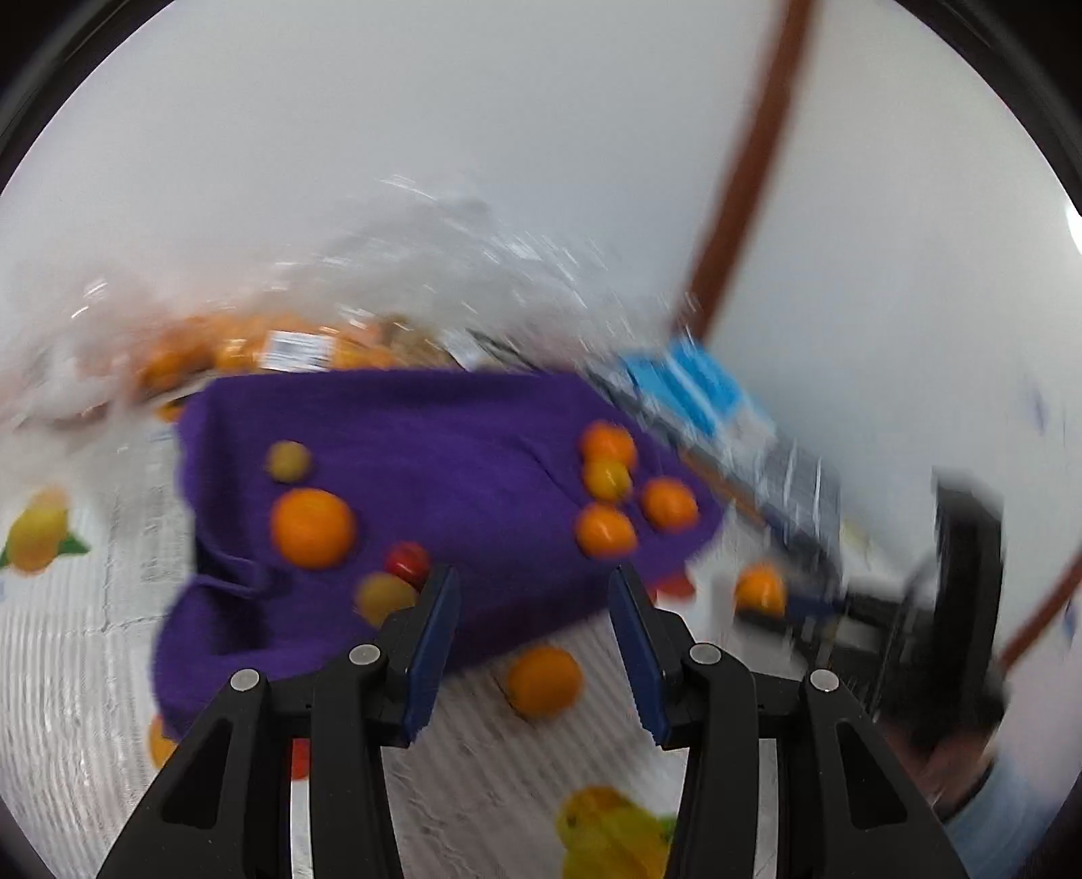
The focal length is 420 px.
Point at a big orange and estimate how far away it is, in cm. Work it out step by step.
Location: (602, 529)
Opposite edges: (575, 531), (634, 531)
Size in the image = 634 − 575 = 59 px
Physical size ≈ 3.6 cm
Depth = focal length × physical size / size in the image = 420 × 3.6 / 59 = 25.6 cm
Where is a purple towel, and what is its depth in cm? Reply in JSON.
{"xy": [467, 465], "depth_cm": 29.3}
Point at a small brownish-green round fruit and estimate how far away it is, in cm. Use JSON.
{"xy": [287, 459], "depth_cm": 21.0}
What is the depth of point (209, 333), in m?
0.273
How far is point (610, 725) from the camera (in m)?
0.171
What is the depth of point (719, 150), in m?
0.508
